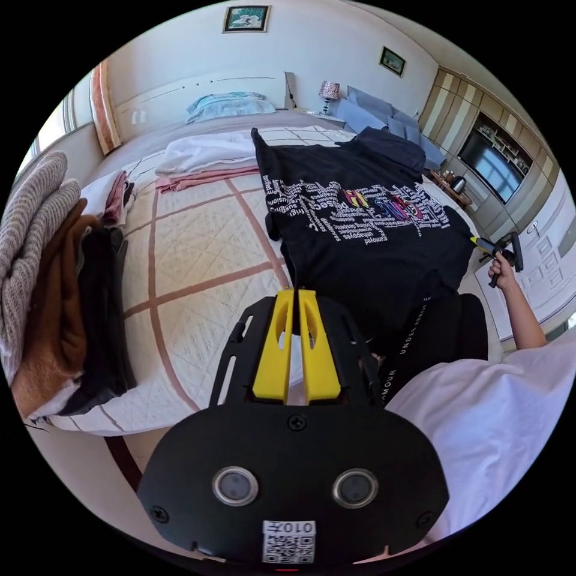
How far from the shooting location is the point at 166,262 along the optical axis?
0.205 m

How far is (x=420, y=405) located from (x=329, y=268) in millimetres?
241

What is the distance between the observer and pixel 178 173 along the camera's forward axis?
260 millimetres

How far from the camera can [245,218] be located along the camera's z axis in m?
0.253

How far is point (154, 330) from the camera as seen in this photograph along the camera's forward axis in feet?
0.545

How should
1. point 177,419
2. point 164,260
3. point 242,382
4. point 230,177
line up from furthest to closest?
point 230,177, point 164,260, point 177,419, point 242,382

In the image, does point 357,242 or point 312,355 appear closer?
point 312,355

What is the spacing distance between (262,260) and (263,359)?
168 millimetres

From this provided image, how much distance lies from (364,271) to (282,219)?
148mm

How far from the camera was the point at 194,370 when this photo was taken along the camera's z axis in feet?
0.526

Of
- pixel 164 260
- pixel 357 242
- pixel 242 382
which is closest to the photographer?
pixel 242 382

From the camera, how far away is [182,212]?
254 mm

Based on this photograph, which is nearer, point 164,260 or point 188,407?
point 188,407

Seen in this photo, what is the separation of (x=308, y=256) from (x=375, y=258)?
11.4 cm

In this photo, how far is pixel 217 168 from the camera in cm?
28.8

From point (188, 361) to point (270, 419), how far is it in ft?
0.531

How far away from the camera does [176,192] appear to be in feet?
0.930

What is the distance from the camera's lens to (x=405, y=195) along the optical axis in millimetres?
372

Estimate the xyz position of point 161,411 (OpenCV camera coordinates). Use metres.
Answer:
(-0.161, 0.148, 0.141)

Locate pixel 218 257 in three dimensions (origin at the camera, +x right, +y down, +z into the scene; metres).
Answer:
(-0.098, -0.050, 0.216)

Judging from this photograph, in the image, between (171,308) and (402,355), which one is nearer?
(171,308)

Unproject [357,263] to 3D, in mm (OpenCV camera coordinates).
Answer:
(101, -45, 237)

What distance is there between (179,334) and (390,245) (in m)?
0.355
